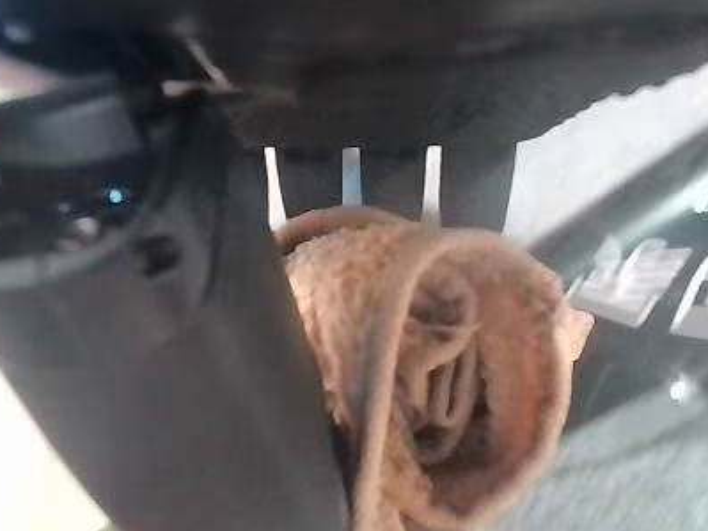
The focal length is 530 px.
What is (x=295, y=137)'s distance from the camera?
0.218 ft

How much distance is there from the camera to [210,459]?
0.06 m

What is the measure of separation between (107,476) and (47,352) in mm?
18

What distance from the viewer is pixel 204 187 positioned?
0.05 m

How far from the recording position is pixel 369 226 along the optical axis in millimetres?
100

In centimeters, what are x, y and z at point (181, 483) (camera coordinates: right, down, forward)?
(-2.0, 2.6, 6.1)

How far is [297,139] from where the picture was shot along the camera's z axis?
67mm

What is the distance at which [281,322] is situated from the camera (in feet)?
0.20

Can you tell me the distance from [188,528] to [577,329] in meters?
0.07

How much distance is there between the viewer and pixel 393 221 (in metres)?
0.10

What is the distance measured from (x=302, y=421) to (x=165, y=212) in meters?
0.03

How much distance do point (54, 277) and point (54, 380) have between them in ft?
0.04

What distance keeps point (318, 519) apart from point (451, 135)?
54 mm

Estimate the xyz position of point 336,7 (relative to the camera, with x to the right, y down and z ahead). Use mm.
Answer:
(-2, -22, 48)

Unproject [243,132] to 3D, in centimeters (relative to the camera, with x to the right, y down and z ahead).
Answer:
(-1.3, -1.6, 6.4)

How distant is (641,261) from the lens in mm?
165

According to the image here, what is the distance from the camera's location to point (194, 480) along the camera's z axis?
0.199ft
